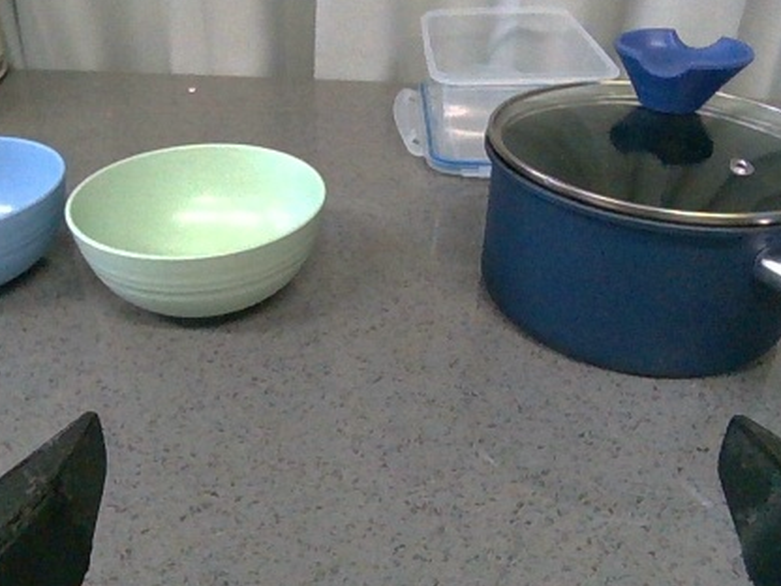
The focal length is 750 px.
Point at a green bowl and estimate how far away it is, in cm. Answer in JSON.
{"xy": [192, 230], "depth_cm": 44.2}
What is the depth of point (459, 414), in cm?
32.6
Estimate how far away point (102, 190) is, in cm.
40.9
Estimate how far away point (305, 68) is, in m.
0.762
